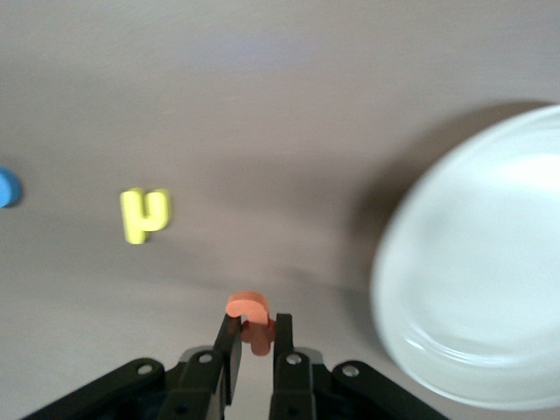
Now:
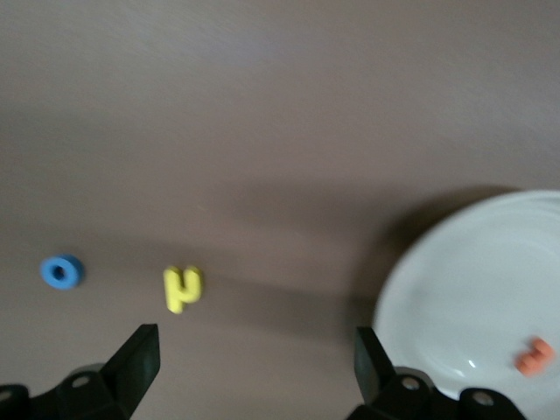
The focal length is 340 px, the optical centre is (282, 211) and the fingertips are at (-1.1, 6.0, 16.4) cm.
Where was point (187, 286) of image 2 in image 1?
[152, 212]
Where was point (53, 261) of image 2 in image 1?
out of view
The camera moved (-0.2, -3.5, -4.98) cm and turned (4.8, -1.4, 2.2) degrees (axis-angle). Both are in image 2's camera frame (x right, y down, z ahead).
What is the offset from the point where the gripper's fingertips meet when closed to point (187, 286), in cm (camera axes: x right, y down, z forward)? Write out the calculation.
Match in image 1: (152, 212)
Lens distortion: small
Corrected for the turn = (152, 212) rotated by (-4.8, 1.4, -2.2) degrees = (162, 245)
Shift in y = 245 - 286 = -41 px
Pixels from centre = 245 - 211 = 34 px
Depth = (focal length * move down - pixels from centre * move ahead) / shift = (340 * (-3.5) - 34 * (-4.98)) / (-41) = (-1190 - (-169.32)) / (-41) = -1020.68 / (-41) = 24.9 cm
Right of the camera = (x - centre x) * depth / focal length = (187 - 282) * 24.9 / 340 = -7.0 cm
Down from the camera = (y - centre y) * depth / focal length = (286 - 211) * 24.9 / 340 = 5.5 cm
From the fingertips = (right, down, depth) - fingertips = (-7.0, 5.5, 24.9) - (-1.1, 6.0, 16.4) = (-5.9, -0.5, 8.5) cm
Is that point where the fingertips would close? no
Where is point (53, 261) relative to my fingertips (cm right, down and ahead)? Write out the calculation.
Match in image 1: out of view, so can't triangulate
Depth by eye: about 23.8 cm
Right of the camera: about -16.2 cm
Down from the camera: about 3.5 cm
From the fingertips = (right, down, depth) - fingertips = (-16.2, 3.5, 23.8) - (-1.1, 6.0, 16.4) = (-15.1, -2.5, 7.4) cm
Is that point where the fingertips would close? no
